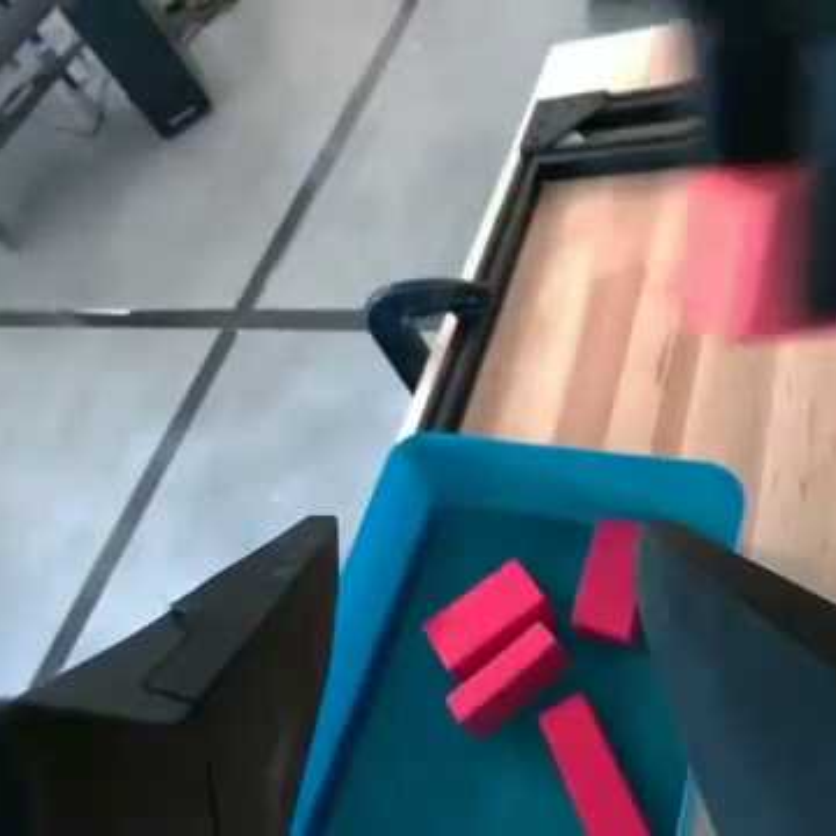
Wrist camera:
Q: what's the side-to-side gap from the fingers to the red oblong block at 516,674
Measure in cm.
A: Looks like 2.9 cm right.
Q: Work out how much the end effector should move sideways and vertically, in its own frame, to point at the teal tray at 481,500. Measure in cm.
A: It's 1.8 cm right and 13.7 cm down.
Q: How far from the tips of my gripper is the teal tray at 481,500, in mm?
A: Something like 334 mm.
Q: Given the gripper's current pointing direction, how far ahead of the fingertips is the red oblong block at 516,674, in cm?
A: Close to 19.7 cm.
